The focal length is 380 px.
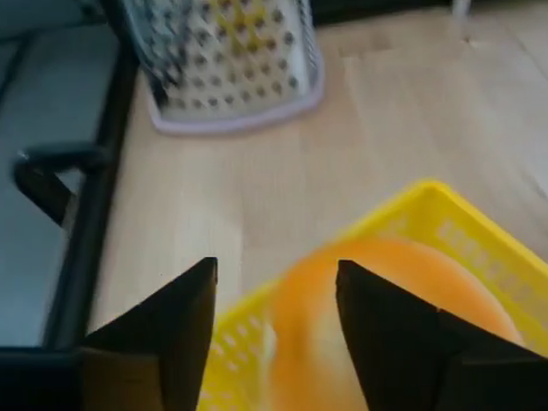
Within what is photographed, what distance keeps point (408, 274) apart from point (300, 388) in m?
0.050

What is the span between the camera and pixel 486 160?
264 mm

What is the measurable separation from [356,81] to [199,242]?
0.622ft

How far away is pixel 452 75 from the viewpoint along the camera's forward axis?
313mm

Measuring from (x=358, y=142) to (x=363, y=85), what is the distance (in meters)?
0.065

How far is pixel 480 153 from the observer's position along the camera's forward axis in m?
0.267

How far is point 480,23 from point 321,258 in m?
0.320

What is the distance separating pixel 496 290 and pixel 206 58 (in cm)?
22.5

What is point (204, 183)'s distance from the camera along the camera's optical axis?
279 mm

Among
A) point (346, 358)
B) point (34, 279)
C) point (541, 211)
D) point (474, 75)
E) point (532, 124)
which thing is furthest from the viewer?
point (34, 279)

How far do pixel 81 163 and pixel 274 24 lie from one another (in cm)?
17.1

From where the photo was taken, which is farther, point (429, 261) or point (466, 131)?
point (466, 131)

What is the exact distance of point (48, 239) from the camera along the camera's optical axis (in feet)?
4.156

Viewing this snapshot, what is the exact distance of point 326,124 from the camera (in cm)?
29.9

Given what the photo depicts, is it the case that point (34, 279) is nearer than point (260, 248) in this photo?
No

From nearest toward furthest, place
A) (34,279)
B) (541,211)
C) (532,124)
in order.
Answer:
(541,211), (532,124), (34,279)

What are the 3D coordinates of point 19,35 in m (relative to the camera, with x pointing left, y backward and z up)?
(1.537, -2.121, 1.030)

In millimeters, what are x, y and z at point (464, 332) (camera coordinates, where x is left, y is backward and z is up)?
(-33, -67, -22)

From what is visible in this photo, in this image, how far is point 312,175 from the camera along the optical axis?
0.893 feet

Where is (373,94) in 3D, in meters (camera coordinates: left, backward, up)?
(-0.079, -0.312, 0.090)

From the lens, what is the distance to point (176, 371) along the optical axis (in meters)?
0.064

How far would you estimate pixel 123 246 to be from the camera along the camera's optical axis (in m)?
0.255

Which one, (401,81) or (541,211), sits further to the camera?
(401,81)
